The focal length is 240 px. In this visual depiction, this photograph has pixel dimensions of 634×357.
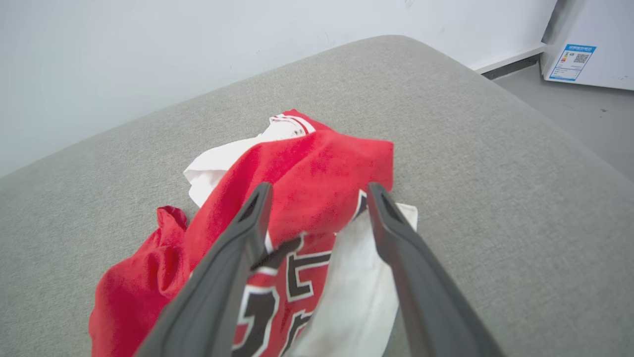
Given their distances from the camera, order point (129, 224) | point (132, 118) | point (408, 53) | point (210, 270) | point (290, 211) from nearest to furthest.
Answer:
1. point (210, 270)
2. point (290, 211)
3. point (129, 224)
4. point (408, 53)
5. point (132, 118)

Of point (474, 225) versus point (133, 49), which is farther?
point (133, 49)

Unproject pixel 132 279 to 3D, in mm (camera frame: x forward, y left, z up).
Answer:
(160, 124, -70)

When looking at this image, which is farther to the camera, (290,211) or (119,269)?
(119,269)

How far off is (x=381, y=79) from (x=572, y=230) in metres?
0.243

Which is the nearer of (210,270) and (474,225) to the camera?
(210,270)

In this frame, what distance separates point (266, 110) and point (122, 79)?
0.411 meters

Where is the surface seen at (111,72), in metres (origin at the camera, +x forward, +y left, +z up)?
(0.487, 0.424, 0.216)

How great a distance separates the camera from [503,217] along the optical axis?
180mm

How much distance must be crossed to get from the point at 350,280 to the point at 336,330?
0.106 ft

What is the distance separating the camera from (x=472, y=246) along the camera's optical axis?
17.1cm

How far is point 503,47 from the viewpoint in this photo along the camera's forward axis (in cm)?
71.7

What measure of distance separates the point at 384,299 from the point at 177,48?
58.4cm

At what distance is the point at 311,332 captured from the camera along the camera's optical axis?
157mm

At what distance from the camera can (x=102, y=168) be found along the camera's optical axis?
0.312 m

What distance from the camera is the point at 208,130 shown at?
1.029ft

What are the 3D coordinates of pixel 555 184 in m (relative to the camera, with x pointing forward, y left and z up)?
(0.187, -0.193, -0.007)

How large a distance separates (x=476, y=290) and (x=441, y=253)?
3.0 centimetres

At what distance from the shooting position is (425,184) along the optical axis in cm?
20.5

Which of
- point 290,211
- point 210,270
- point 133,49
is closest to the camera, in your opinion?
point 210,270

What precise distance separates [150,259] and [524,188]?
0.948ft

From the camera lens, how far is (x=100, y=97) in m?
0.513

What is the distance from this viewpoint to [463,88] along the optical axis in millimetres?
278
